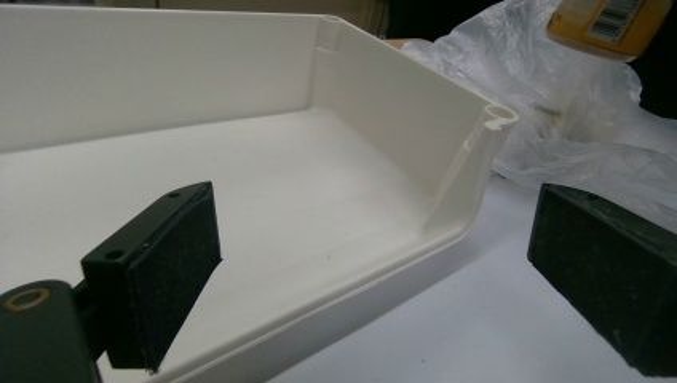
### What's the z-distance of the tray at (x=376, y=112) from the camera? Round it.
Roughly 11 inches.

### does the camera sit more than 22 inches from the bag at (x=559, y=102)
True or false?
false

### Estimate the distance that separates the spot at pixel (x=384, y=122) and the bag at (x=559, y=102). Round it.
About 6 inches.

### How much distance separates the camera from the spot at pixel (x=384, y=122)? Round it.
Roughly 11 inches.

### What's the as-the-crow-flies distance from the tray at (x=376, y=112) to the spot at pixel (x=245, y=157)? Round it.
It comes to 4 inches.

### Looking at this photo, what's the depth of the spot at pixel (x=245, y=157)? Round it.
It's roughly 10 inches from the lens.

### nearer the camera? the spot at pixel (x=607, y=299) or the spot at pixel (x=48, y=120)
I'd say the spot at pixel (x=607, y=299).

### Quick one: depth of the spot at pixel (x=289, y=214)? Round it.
Depth: 9 inches.

